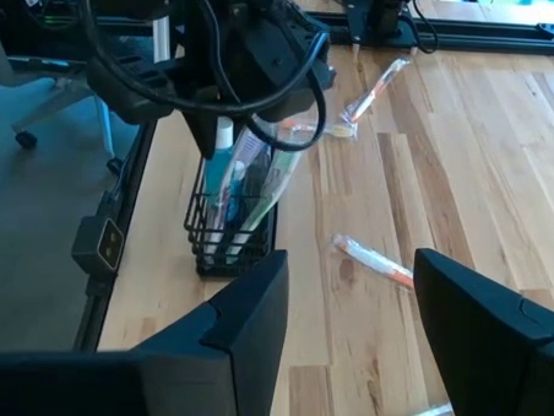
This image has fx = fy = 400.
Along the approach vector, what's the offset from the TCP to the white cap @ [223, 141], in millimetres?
239 millimetres
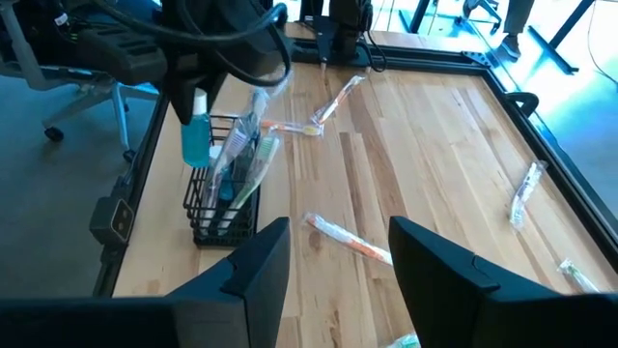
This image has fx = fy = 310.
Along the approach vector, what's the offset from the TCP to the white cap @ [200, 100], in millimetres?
227 millimetres
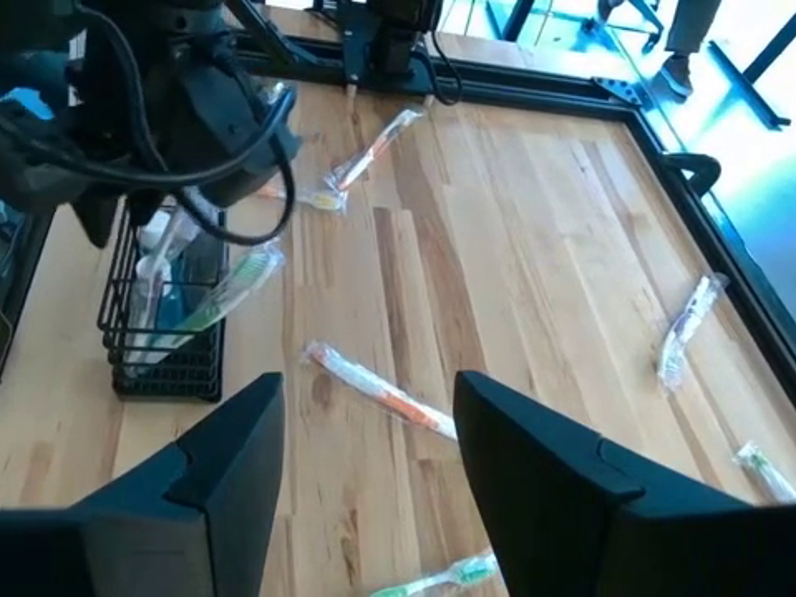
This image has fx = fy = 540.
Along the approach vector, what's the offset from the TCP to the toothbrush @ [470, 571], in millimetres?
187 millimetres
